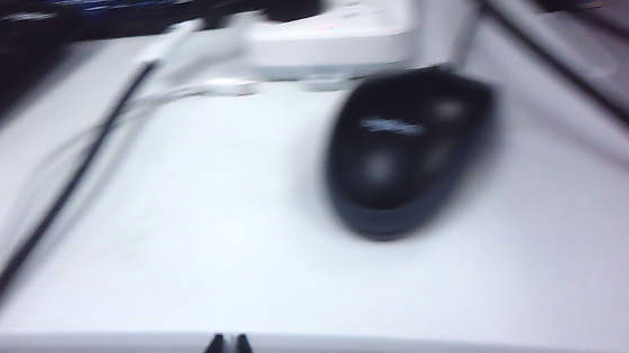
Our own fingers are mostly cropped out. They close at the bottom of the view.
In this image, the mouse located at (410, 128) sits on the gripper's right.
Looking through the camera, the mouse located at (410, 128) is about 7.3 in away.
